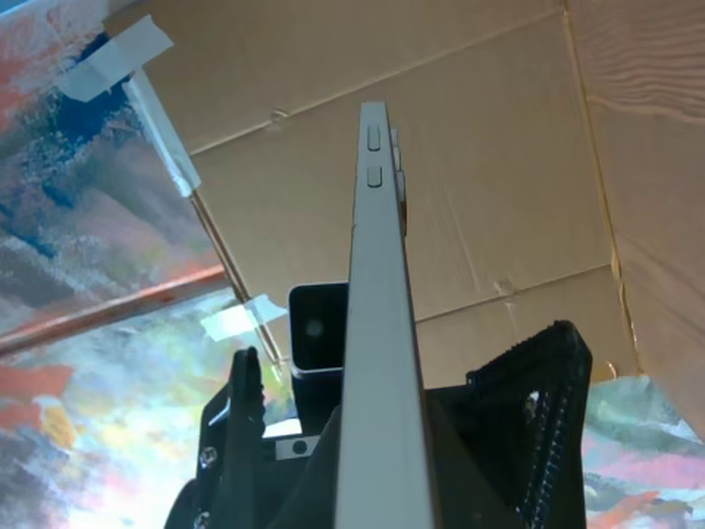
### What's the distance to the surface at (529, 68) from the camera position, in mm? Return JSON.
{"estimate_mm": 632}

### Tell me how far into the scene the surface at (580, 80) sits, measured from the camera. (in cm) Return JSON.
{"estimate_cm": 63.0}

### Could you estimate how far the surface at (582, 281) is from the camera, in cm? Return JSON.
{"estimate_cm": 74.2}

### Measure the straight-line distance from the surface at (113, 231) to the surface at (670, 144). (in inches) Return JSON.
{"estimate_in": 30.8}

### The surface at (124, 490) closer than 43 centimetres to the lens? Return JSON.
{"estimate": false}

